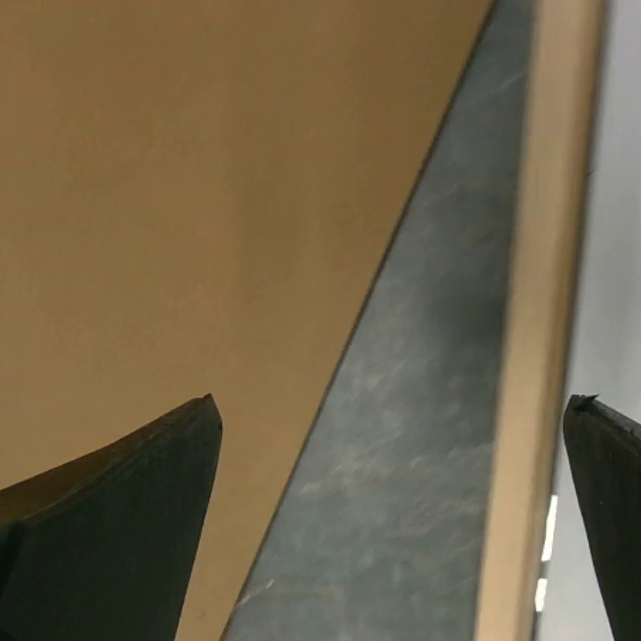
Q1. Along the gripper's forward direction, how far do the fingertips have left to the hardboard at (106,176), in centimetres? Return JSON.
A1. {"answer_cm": 13.7}

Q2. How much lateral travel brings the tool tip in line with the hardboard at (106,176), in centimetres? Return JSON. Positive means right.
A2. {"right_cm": -12.2}

